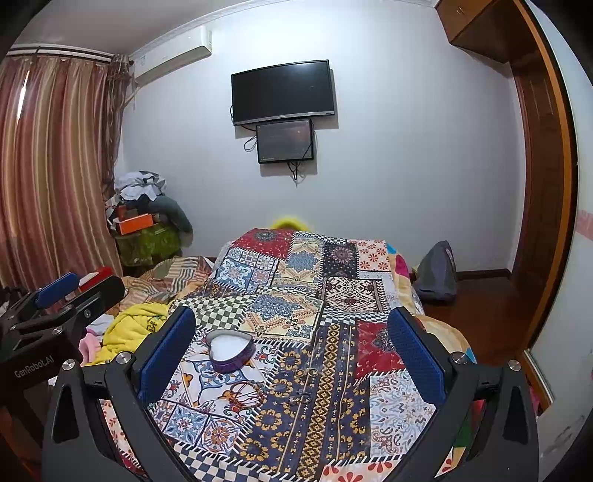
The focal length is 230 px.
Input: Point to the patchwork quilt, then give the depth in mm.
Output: <334, 415>, 278 mm
